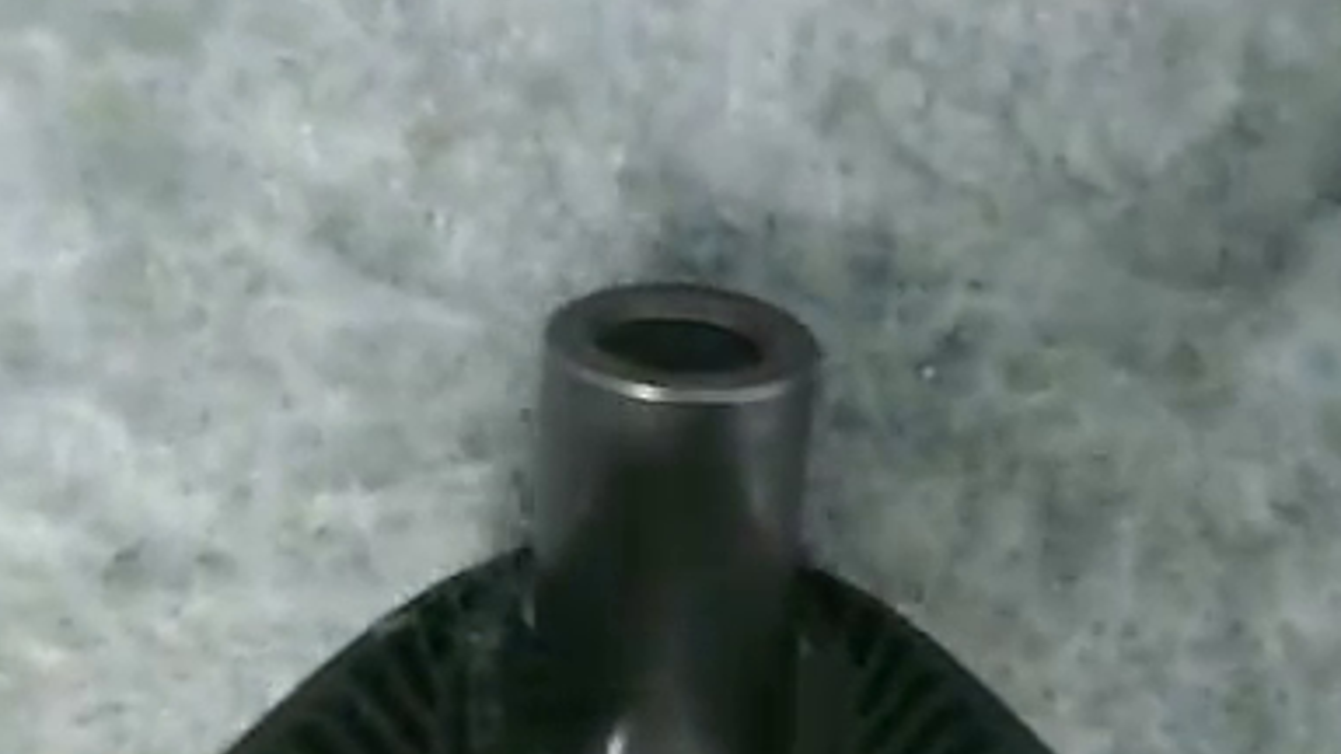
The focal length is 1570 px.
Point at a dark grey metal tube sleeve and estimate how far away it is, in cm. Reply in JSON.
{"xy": [679, 389], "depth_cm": 9.9}
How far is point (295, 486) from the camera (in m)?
0.121
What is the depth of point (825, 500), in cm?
12.2
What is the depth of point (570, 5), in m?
0.112
